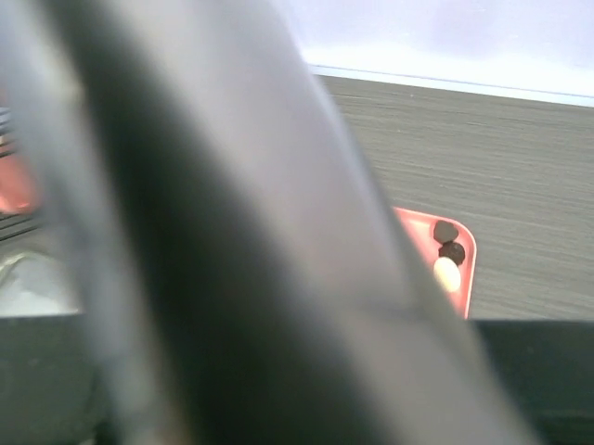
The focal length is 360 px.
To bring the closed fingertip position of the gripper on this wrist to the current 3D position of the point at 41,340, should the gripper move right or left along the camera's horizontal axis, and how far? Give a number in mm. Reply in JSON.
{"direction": "left", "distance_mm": 21}

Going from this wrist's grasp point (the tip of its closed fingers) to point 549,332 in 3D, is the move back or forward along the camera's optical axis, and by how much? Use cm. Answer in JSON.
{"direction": "back", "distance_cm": 11.6}

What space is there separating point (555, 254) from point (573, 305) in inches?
2.24

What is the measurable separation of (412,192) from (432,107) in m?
0.147

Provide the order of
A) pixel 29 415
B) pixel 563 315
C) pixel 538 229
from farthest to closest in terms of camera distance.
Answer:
1. pixel 538 229
2. pixel 563 315
3. pixel 29 415

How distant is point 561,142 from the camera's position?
46.2cm

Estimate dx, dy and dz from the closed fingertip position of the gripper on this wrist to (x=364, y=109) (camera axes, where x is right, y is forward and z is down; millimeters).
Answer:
(99, 379, -182)

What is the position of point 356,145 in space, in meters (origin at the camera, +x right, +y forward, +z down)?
(0.080, 0.500, -0.106)

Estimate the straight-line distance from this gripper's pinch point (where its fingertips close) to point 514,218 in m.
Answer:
0.376

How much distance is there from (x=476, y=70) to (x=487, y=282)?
321 mm

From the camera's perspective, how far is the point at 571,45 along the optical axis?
458 millimetres

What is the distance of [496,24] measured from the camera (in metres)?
0.462

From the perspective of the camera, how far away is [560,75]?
496 mm

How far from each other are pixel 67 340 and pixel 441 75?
1.996 ft

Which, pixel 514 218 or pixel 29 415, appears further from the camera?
pixel 514 218

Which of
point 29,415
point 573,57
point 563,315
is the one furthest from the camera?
point 573,57

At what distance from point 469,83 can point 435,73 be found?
51mm

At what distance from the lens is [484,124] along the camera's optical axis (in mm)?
490

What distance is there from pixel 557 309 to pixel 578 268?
55 mm

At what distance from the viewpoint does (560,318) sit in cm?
36.8

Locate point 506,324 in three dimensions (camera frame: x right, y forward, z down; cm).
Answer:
(1.9, 3.4, 1.0)

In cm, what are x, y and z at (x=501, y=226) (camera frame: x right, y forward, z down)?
(23.7, 42.0, 0.5)

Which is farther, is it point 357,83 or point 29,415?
point 357,83

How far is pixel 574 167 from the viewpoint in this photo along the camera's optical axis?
0.443 metres

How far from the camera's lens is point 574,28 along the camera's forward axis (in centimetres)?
43.9

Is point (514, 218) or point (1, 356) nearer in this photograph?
point (1, 356)

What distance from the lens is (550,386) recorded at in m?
0.030
